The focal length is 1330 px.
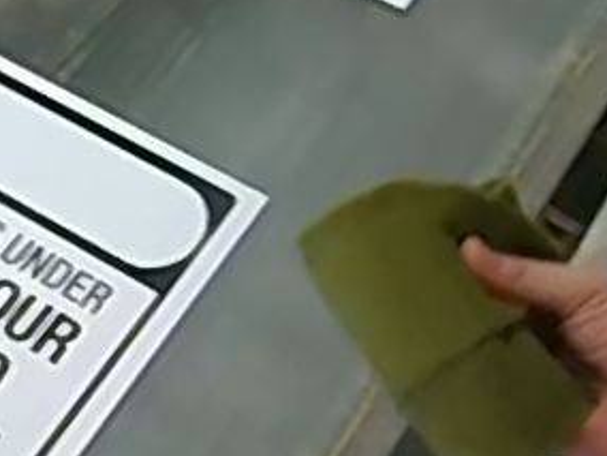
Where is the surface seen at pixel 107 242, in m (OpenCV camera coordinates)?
(-0.116, 0.009, 0.791)

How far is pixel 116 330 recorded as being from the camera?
759 millimetres

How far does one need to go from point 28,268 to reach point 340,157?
0.662 feet

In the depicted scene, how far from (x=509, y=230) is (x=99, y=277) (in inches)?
13.58

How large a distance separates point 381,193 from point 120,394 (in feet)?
1.002

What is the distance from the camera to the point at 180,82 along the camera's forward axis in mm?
853

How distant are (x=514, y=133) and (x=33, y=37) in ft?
1.076

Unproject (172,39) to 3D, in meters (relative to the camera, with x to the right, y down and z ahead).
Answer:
(-0.087, -0.124, 0.873)

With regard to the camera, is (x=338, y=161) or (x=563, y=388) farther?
(x=338, y=161)

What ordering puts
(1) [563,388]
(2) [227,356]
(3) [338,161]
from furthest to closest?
(3) [338,161] > (2) [227,356] > (1) [563,388]

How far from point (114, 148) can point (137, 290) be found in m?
0.103

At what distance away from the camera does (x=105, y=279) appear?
0.778 meters

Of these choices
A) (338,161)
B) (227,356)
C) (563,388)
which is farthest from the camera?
(338,161)

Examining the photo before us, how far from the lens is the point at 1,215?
80.3 centimetres

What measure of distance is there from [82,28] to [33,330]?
229 millimetres

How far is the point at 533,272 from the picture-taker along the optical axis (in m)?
0.496

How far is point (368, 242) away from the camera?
1.537 ft

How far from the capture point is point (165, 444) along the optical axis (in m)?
0.706

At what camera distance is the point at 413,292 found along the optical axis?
1.531 ft

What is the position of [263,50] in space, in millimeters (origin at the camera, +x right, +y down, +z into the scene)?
(-26, -116, 871)

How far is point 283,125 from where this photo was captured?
0.841 meters

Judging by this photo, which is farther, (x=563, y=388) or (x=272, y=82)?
(x=272, y=82)
